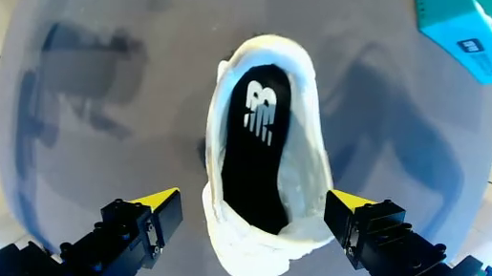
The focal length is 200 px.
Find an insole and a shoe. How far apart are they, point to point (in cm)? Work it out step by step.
Insole: at (258, 114), depth ≈ 19.1 cm
Shoe: at (269, 173), depth ≈ 19.8 cm
Offset in the image plane ≈ 6.1 cm
Depth offset = 19.8 - 19.1 = 0.7 cm
Total distance = √(offset in the image plane² + depth offset²) = √(6.1² + 0.7²) = 6.1 cm
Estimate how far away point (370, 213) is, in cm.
7.0
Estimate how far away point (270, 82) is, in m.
0.186
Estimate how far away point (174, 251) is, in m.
0.240
